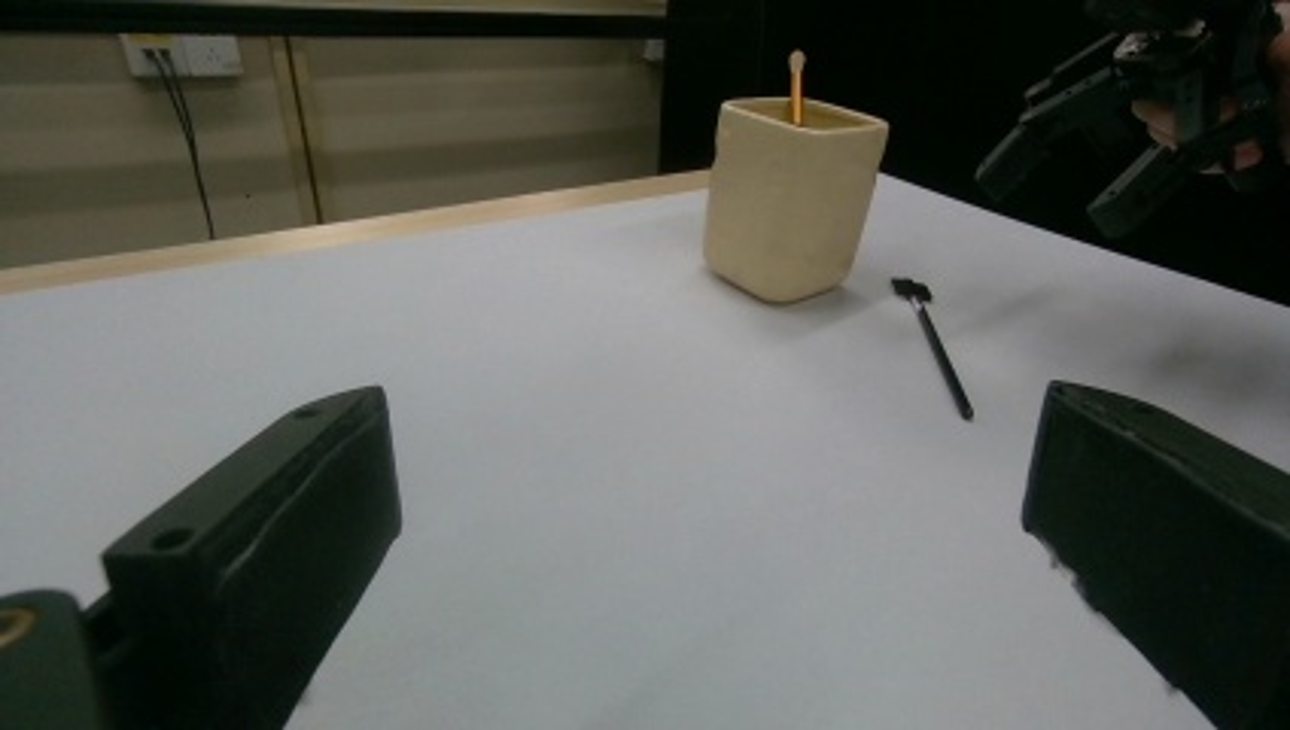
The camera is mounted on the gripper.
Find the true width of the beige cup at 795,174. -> About 9.9 cm
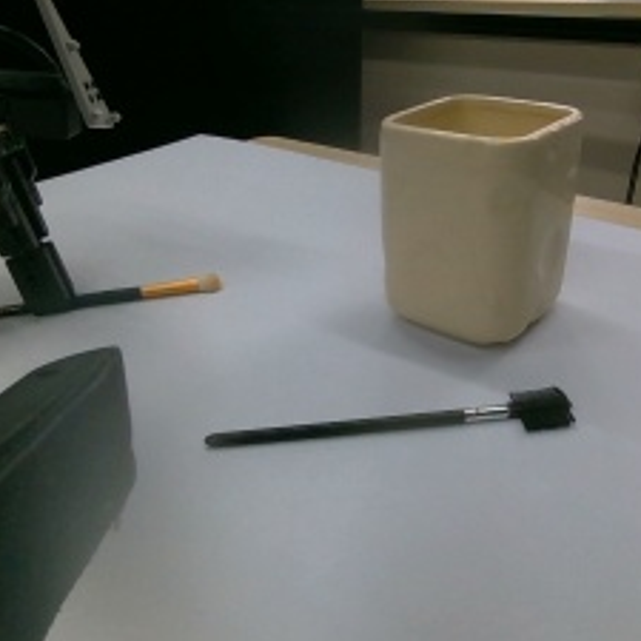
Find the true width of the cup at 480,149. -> About 9.6 cm
